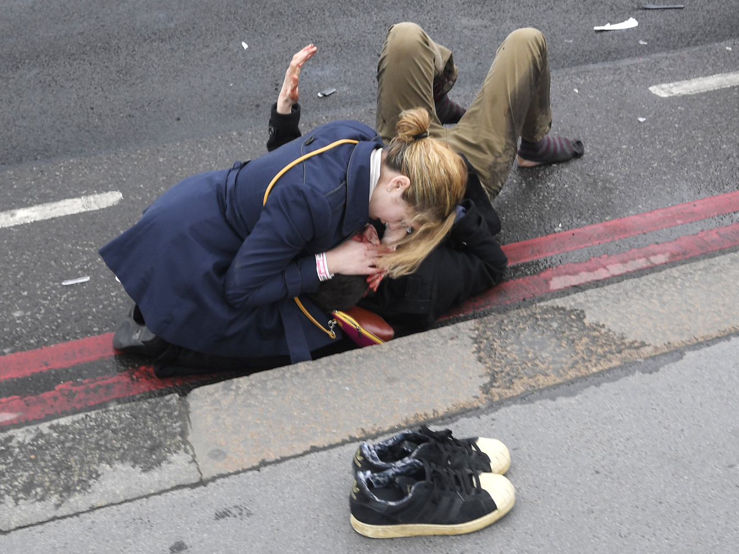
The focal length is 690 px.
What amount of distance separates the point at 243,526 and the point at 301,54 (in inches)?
72.3

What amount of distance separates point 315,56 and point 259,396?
3123 millimetres

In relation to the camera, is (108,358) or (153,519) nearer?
(153,519)

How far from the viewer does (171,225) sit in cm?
256

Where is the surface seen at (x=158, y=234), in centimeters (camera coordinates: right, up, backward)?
(-77, 15, -256)

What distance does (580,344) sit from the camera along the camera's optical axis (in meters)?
2.76

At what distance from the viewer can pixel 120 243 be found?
2622mm

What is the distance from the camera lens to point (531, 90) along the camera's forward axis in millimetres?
3403

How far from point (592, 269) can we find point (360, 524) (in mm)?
1778

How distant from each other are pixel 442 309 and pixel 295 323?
0.66 meters

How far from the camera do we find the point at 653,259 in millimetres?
3314

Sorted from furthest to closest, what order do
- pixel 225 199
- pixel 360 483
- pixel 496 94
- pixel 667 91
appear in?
pixel 667 91 → pixel 496 94 → pixel 225 199 → pixel 360 483

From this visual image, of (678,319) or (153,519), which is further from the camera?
(678,319)

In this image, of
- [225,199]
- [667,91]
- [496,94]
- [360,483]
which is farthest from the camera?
[667,91]

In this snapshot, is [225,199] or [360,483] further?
[225,199]

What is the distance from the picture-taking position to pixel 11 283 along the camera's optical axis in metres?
3.32

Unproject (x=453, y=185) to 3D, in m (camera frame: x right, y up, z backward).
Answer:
(0.30, 0.32, -2.44)

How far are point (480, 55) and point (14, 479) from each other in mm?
3912

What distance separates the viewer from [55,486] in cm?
231

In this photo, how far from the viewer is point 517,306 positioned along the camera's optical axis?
10.3 feet

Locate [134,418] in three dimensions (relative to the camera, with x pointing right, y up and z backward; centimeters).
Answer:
(-84, -51, -252)

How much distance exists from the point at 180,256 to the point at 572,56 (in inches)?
137

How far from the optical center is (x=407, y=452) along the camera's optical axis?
2.26m
